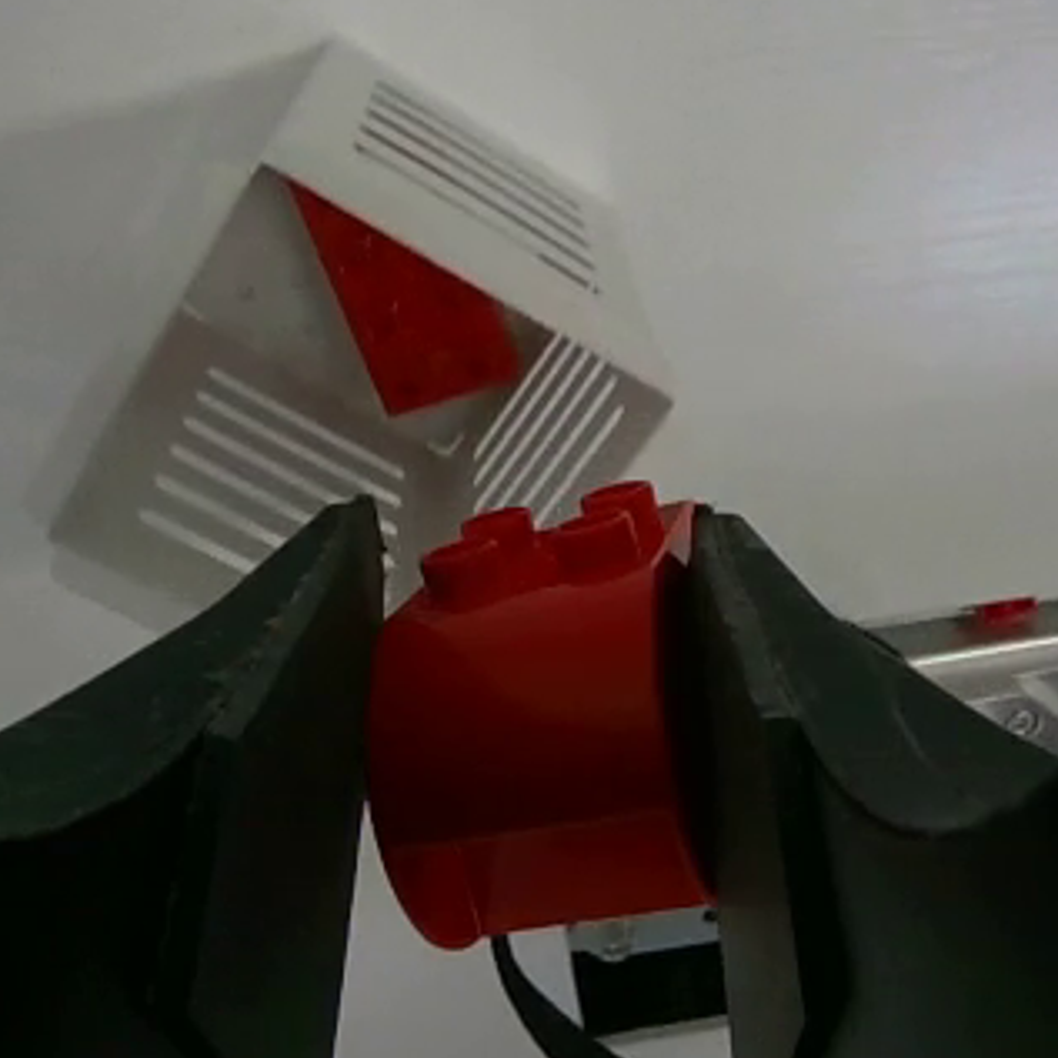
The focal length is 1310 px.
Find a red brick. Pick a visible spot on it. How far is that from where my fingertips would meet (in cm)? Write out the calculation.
Where the fingertips would meet: pixel (536, 538), depth ≈ 14.9 cm
Red brick: pixel (522, 742), depth ≈ 12.4 cm
Forward = object depth − fingertip depth = 12.4 − 14.9 = -2.5 cm
Right of the fingertips ≈ 0.0 cm
Down from the fingertips ≈ 1.6 cm
Total distance = √(forward² + right² + down²) = √((-2.5)² + 0.0² + 1.6²) = 3.0 cm
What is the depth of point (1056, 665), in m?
0.357
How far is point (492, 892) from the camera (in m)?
0.127
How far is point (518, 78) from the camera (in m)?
0.291
